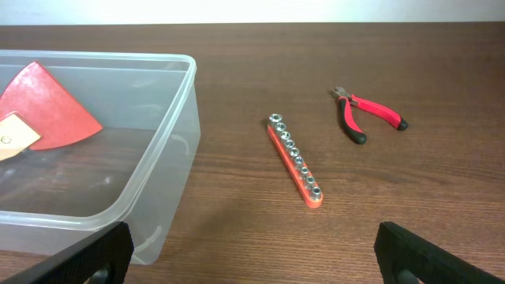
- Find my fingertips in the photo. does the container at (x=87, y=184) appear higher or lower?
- higher
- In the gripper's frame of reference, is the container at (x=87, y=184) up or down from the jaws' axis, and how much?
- down by 3.4 inches
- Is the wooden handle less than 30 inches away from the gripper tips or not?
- yep
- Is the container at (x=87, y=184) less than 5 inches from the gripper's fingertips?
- nope
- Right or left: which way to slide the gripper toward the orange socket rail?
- right
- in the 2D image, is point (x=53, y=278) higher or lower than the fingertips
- lower
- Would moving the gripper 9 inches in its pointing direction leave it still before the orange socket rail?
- nope
